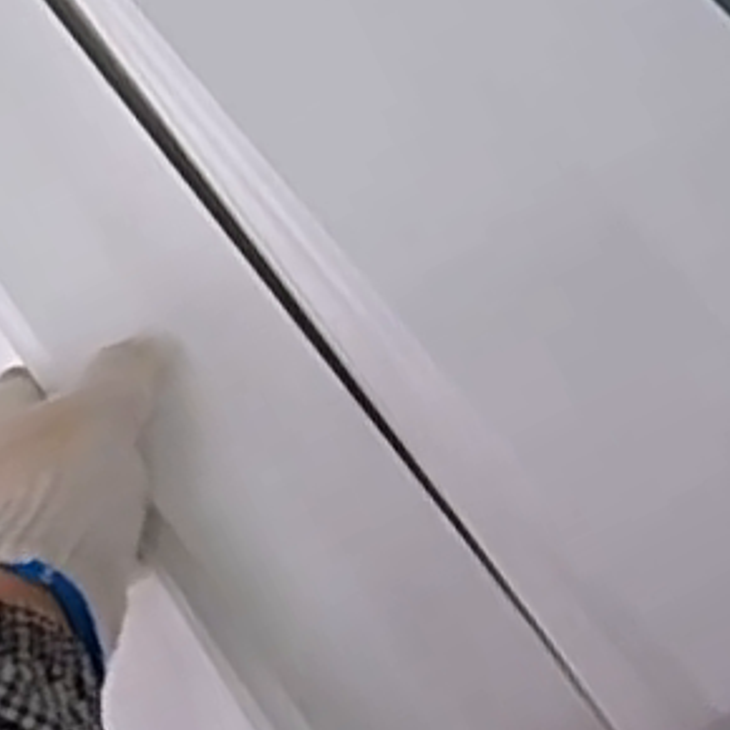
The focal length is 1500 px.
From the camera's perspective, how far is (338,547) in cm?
52.7

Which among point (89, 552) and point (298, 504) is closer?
point (89, 552)

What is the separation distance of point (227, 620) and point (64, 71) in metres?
0.230

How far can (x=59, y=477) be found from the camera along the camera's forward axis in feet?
1.536

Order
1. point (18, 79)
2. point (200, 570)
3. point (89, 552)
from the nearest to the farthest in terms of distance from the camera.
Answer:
point (89, 552) < point (200, 570) < point (18, 79)

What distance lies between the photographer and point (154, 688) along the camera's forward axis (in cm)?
56.3

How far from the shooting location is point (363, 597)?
1.705 ft

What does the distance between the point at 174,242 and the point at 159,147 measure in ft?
0.143

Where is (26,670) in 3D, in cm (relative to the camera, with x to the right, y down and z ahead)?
(-9.4, 8.4, 41.5)

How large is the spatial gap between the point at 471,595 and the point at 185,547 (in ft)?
0.335

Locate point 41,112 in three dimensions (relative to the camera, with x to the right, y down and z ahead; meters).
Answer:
(-0.129, -0.100, 0.588)

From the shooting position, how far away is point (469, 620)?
51.6 cm

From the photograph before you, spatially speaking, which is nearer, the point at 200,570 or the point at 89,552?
the point at 89,552

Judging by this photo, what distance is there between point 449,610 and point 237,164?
196 mm

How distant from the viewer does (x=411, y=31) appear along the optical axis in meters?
0.575

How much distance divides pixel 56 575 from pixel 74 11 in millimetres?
256

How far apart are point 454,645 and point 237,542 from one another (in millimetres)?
83

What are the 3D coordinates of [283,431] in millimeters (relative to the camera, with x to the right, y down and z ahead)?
(-30, 24, 543)

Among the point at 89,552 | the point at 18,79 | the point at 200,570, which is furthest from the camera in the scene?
the point at 18,79

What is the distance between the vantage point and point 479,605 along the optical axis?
0.518 meters

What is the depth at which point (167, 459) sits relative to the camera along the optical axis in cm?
53.9

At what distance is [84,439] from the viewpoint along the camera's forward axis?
0.481 m

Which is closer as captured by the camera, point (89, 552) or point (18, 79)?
point (89, 552)
